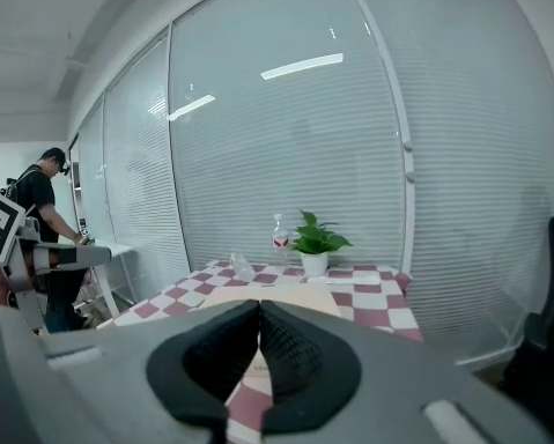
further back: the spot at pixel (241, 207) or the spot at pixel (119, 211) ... The spot at pixel (119, 211).
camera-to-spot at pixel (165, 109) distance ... 79.8 cm.
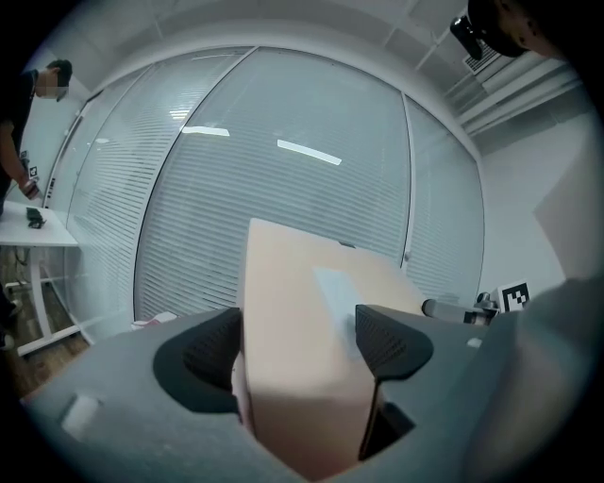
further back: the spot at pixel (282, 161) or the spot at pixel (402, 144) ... The spot at pixel (402, 144).
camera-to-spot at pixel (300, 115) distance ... 51.4 cm.
